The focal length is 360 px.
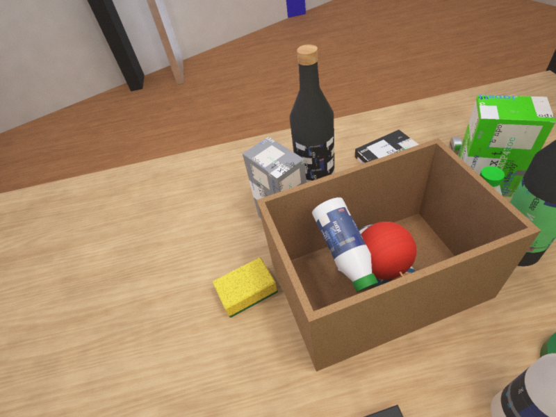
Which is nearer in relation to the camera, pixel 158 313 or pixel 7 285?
pixel 158 313

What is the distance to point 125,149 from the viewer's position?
210.8 cm

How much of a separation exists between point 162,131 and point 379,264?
6.471ft

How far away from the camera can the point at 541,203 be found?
49.0 cm

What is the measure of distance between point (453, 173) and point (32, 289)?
0.767 meters

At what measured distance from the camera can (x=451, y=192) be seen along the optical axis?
1.844 ft

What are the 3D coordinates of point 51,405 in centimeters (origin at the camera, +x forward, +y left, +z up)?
(53.7, 33.6, -29.2)

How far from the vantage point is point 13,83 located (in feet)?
7.494

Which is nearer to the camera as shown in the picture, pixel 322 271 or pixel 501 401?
pixel 501 401

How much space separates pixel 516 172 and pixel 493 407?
39.4cm

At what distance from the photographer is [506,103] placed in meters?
0.596

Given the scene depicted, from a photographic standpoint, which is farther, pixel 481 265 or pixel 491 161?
pixel 491 161

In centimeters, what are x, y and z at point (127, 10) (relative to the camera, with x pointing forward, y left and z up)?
(238.8, 99.4, 130.6)

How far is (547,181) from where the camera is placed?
0.467 meters

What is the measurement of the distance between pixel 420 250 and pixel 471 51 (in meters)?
2.266

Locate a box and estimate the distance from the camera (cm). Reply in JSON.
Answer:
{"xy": [507, 135], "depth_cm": 59.1}

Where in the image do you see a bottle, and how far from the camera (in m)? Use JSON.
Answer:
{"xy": [312, 119], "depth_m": 0.586}

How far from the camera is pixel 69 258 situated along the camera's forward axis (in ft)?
2.363

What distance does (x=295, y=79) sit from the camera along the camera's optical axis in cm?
238.2

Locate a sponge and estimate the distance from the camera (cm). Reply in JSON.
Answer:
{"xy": [245, 287], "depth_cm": 58.6}
